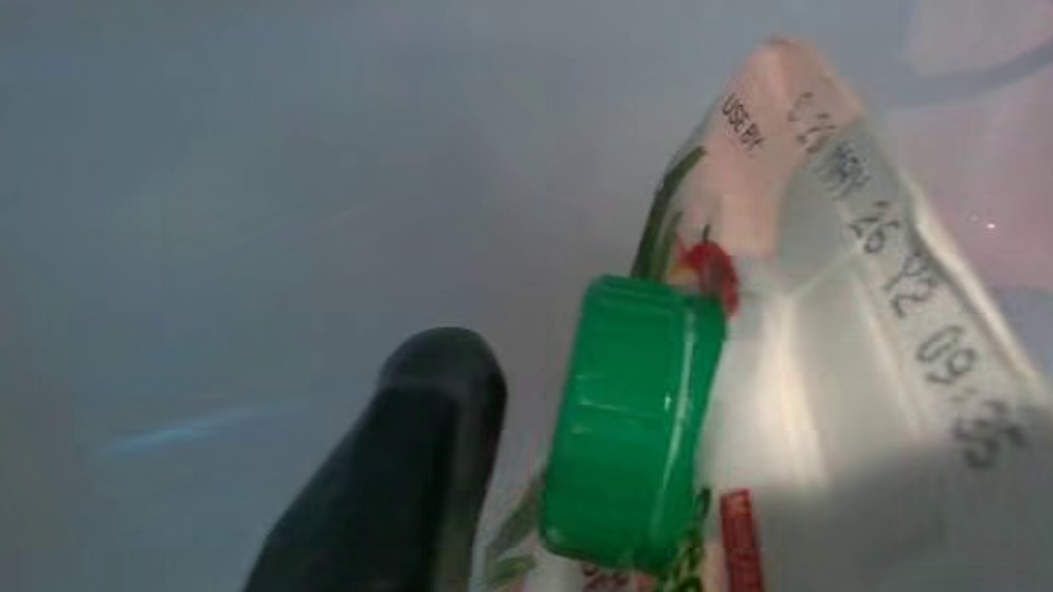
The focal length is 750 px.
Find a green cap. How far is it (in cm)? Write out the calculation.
Location: (616, 495)
Endpoints: (606, 564), (662, 285)
Size in the image = √((662 - 606)² + (564 - 285)²) = 285 px
Real size ≈ 2.9 cm
Depth = focal length × real size / size in the image = 750 × 2.9 / 285 = 7.6 cm
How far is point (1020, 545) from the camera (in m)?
0.067
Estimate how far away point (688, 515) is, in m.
0.073
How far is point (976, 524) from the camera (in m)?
0.070
